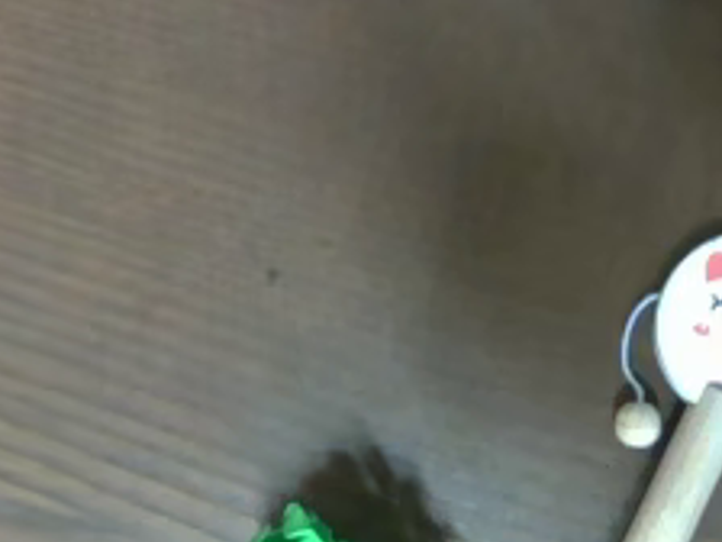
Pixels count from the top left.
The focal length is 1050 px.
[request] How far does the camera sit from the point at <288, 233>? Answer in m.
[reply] 0.288 m
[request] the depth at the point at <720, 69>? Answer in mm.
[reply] 278 mm
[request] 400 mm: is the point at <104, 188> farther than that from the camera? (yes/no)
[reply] no
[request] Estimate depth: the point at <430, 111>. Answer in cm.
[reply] 28.8 cm
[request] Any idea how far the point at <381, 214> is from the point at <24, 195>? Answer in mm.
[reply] 97 mm
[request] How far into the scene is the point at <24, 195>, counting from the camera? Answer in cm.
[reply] 30.1 cm
